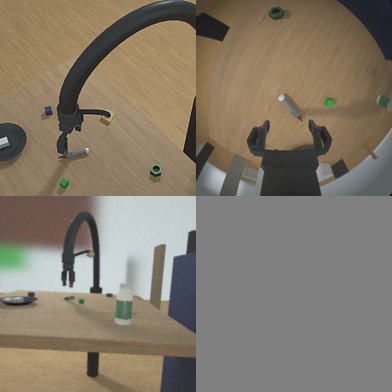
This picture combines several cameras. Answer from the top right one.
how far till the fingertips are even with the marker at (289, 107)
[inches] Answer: 1.7 in
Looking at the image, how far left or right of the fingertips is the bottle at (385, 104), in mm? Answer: right 384 mm
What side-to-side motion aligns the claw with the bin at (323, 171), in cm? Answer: right 17.4 cm
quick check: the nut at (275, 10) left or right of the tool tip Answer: left
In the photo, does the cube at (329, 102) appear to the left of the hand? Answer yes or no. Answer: no
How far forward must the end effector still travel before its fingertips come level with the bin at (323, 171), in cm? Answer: 1.1 cm
